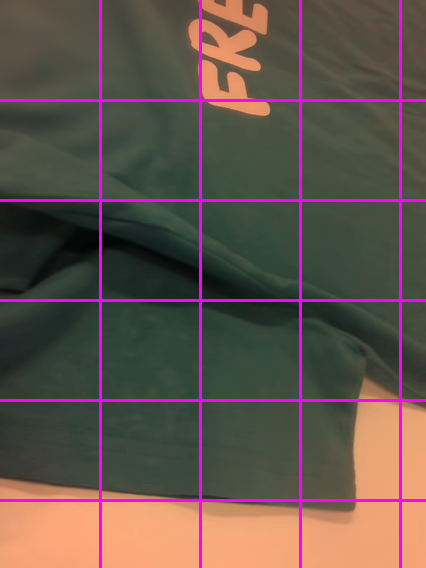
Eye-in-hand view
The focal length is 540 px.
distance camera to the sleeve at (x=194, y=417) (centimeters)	24.1
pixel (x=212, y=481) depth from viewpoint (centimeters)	23.4
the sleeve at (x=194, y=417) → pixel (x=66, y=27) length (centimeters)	22.2
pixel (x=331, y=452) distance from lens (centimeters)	26.4
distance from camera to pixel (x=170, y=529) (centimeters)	22.0
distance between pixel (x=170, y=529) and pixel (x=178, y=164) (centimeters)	18.1
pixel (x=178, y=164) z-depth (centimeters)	29.5
